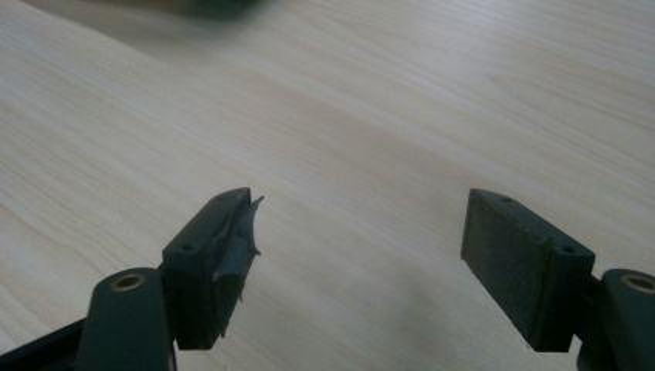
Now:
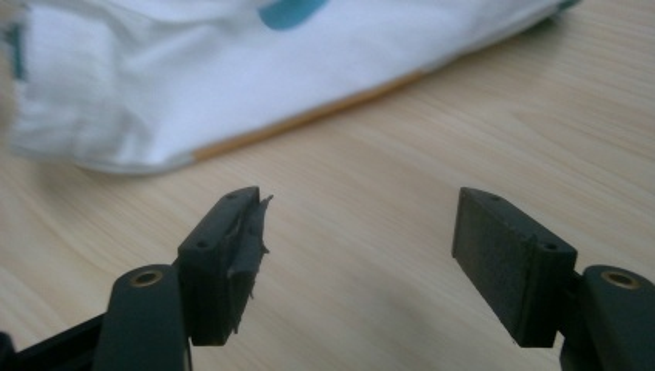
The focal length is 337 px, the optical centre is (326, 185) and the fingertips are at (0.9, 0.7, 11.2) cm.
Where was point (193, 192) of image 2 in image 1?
[155, 159]
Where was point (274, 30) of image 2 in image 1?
out of view
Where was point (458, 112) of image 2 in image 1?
[430, 74]
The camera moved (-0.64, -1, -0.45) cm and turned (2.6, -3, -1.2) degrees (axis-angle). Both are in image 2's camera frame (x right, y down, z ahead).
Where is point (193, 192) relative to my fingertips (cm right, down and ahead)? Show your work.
In image 1: (155, 159)
Lens distortion: small
With the camera's turn undone = (155, 159) rotated by (-2.6, 3, 1.2) degrees = (177, 171)
Parallax in y = 171 − 192 = -21 px
Pixels from centre = 171 − 185 = -14 px
Depth = (focal length × move down − pixels from centre × move ahead) ÷ parallax = (337 × (-1) − (-14) × (-0.45)) ÷ (-21) = (-337 − 6.3) ÷ (-21) = -343.3 ÷ (-21) = 16.3 cm
Right of the camera = (x − centre x) × depth ÷ focal length = (193 − 326) × 16.3 ÷ 337 = -6.4 cm
Down from the camera = (y − centre y) × depth ÷ focal length = (192 − 185) × 16.3 ÷ 337 = 0.3 cm
Offset = (right, down, depth) − fingertips = (-6.4, 0.3, 16.3) − (0.9, 0.7, 11.2) = (-7.3, -0.4, 5.1) cm
Would the fingertips close on that exact spot? no
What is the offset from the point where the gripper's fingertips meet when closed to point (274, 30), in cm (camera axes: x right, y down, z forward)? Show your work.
In image 1: out of view, so can't triangulate
Depth ≈ 20.1 cm
Right of the camera = (x − centre x) × depth ÷ focal length = (274 − 326) × 20.1 ÷ 337 = -3.1 cm
Down from the camera = (y − centre y) × depth ÷ focal length = (30 − 185) × 20.1 ÷ 337 = -9.2 cm
Offset = (right, down, depth) − fingertips = (-3.1, -9.2, 20.1) − (0.9, 0.7, 11.2) = (-4.0, -9.9, 8.9) cm
Would the fingertips close on that exact spot? no
